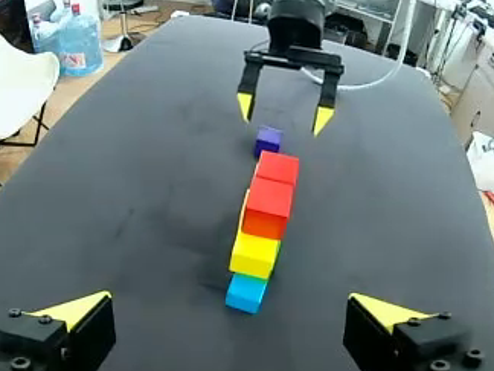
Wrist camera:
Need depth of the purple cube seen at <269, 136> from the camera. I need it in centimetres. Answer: 41.9 cm
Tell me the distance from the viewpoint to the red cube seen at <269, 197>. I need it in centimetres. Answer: 22.3 cm
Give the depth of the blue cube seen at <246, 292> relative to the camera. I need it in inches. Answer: 10.4 in
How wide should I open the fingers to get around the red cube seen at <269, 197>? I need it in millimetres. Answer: 30 mm
